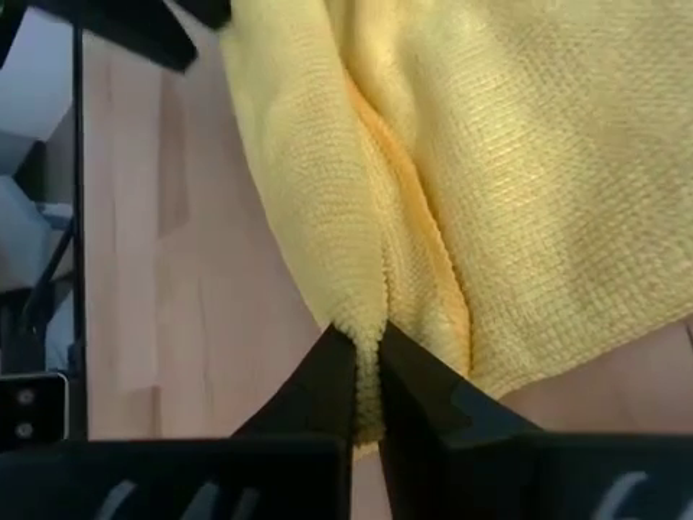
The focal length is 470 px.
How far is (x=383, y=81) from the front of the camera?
0.13 metres

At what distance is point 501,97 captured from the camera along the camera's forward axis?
0.364 feet

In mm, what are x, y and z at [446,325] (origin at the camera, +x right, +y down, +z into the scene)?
(22, 15, 105)

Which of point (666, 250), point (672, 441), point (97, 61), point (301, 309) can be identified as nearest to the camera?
point (672, 441)

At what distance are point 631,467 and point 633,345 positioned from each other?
58 millimetres

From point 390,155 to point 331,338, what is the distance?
0.06 m

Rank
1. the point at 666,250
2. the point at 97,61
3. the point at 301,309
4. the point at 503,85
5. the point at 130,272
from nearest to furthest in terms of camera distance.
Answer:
the point at 666,250, the point at 503,85, the point at 301,309, the point at 130,272, the point at 97,61

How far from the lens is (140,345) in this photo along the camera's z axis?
8.41 inches

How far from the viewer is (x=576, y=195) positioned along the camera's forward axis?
0.10 m

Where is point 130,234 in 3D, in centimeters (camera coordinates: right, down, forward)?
(-10.8, -1.3, 22.7)

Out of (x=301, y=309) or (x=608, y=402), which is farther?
(x=301, y=309)

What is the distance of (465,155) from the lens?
11.2cm

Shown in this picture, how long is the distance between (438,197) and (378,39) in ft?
0.17

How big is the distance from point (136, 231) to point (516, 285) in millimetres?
186

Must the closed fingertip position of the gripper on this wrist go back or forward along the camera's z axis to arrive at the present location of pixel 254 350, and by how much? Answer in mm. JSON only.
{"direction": "forward", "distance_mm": 46}

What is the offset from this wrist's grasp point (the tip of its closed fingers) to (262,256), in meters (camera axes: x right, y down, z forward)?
(-0.033, -0.020, 0.046)

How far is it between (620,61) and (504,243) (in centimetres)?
4.2

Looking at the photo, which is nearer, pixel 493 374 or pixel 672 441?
pixel 672 441

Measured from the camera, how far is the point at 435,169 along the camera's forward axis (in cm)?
11.7

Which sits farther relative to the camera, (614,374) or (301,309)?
(301,309)

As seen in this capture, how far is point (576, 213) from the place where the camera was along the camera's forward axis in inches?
3.88

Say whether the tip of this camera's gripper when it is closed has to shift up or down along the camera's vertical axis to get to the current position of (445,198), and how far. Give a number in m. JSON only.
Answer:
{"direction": "up", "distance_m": 0.034}

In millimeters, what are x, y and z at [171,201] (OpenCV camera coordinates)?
(-77, -26, 201)

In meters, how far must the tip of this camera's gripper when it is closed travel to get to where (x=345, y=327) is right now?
0.01

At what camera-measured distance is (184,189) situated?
0.634 feet

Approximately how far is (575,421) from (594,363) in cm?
1.2

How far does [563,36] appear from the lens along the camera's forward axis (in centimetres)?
10.4
